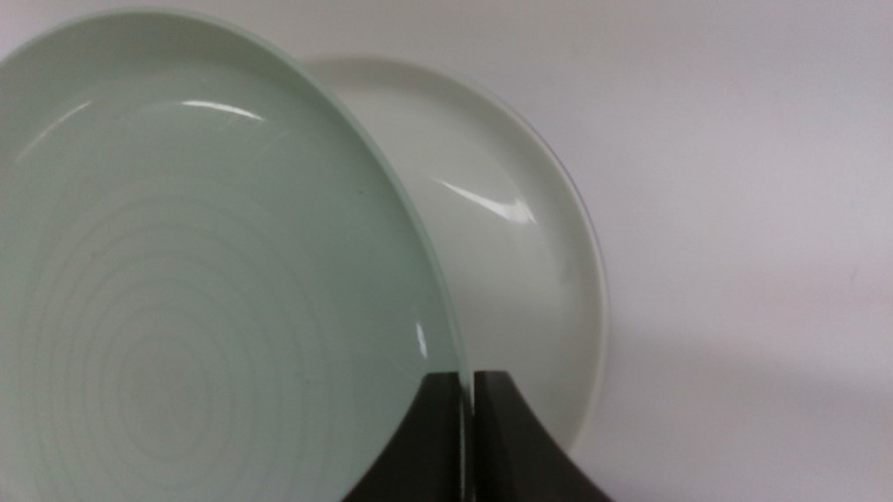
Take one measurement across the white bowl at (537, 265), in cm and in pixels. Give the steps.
Physical span ≈ 13.4 cm
Opposite edges: (405, 63), (592, 402)
Apparent span = sqrt((592 - 405)^2 + (402 - 63)^2) = 387 px
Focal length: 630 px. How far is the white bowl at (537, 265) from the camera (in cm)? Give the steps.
Distance = focal length * physical span / apparent span = 630 * 13.4 / 387 = 21.8 cm
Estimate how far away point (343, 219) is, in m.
0.175
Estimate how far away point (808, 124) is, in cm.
19.8
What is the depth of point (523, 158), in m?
0.216
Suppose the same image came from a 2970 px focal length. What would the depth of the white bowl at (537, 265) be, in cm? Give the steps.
Distance = focal length * physical span / apparent span = 2970 * 13.4 / 387 = 102.8 cm
